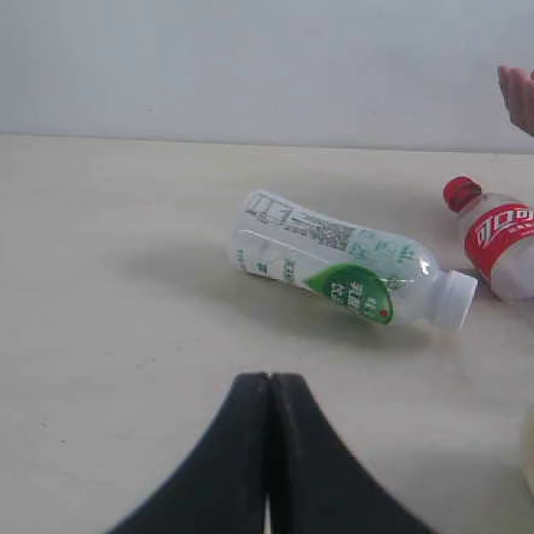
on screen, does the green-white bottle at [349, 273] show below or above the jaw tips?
above
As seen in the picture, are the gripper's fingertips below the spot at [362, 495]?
no
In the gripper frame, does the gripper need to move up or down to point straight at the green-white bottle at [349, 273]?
down
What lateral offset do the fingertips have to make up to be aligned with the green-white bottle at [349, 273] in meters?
0.053 m right
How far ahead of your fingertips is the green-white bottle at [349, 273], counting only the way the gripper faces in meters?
0.271 m
